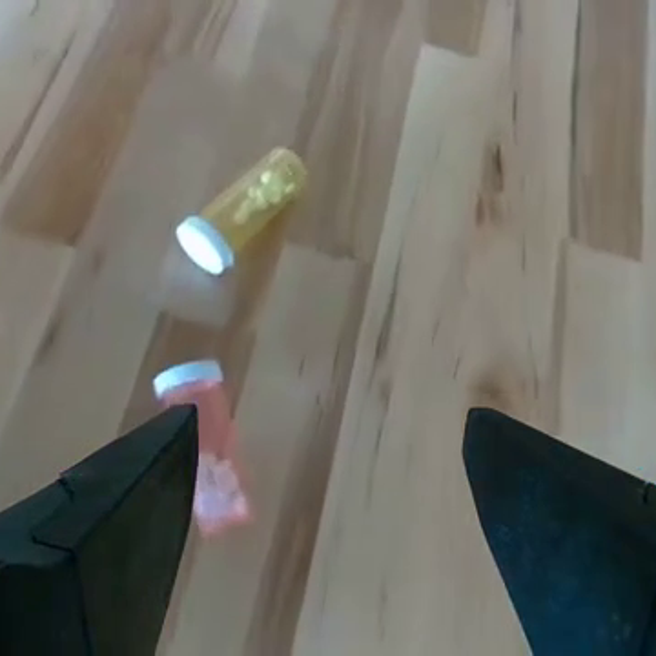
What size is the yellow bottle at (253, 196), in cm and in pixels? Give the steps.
True size ≈ 6.9 cm
Edges: (191, 259), (294, 156)
Size in pixels = √((294 - 191)² + (259 - 156)²) = 146 px
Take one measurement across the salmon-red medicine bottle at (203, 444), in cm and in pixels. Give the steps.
True size ≈ 6.7 cm
Edges: (184, 365), (224, 528)
Size in pixels = √((224 - 184)² + (528 - 365)²) = 168 px
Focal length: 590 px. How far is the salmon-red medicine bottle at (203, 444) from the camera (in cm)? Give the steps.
Depth = focal length × true size / size in pixels = 590 × 6.7 / 168 = 23.5 cm
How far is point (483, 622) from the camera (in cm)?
23.1
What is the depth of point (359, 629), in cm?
22.6
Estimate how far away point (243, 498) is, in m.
0.24
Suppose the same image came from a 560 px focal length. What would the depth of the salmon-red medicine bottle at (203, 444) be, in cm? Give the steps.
Depth = focal length × true size / size in pixels = 560 × 6.7 / 168 = 22.3 cm
